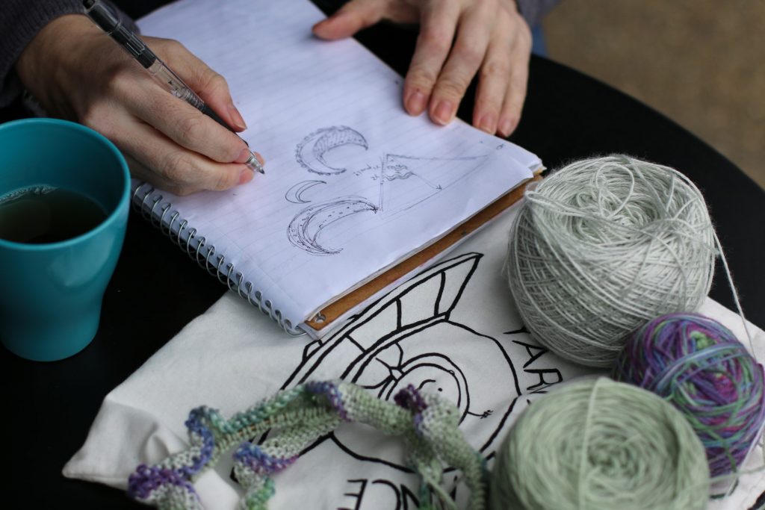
1. Is the ball of sage green yarn seen at (607, 255) small enough across to fit a 2 inches opening?
[1] Yes
[2] No
2
2. What's the depth of the ball of sage green yarn seen at (607, 255) in this frame?
[1] 22 inches
[2] 14 inches
1
